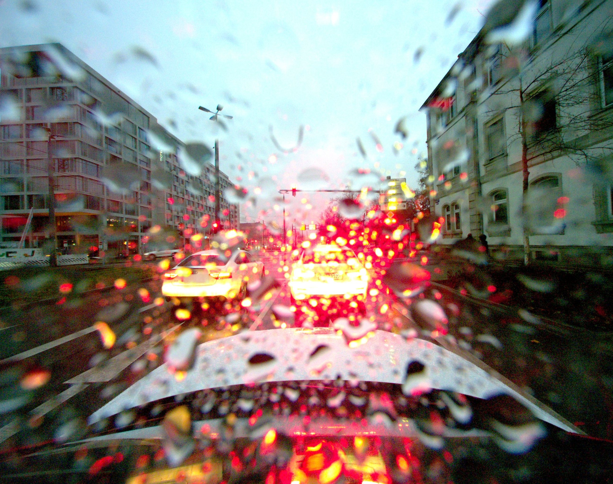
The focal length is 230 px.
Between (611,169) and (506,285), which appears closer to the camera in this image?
(506,285)

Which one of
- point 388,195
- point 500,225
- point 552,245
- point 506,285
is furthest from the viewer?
point 388,195

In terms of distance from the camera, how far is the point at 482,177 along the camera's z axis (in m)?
12.9

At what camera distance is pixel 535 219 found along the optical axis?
10103mm

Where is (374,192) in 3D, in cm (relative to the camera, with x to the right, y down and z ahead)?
(453, -342, 1643)

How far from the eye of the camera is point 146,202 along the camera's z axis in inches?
2210

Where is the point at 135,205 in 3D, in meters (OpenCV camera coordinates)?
(-39.96, -7.97, 52.36)

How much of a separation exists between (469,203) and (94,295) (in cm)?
1825

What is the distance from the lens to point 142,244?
54213 millimetres

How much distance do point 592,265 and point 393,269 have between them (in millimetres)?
6931

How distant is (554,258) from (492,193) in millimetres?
4416

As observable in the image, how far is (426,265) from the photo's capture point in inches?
524

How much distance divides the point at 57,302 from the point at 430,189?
1813 centimetres

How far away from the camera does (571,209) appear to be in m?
8.57

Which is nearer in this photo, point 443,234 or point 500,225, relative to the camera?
point 500,225

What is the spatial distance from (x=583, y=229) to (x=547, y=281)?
571cm

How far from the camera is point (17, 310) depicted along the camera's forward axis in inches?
213

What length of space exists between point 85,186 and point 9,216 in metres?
18.7

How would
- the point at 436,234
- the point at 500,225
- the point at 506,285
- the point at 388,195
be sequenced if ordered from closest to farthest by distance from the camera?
1. the point at 506,285
2. the point at 500,225
3. the point at 388,195
4. the point at 436,234

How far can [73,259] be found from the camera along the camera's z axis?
2226 centimetres

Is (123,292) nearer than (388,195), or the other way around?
(123,292)

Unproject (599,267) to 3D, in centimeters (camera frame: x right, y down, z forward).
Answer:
(976, 89, 774)

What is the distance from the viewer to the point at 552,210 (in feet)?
29.6
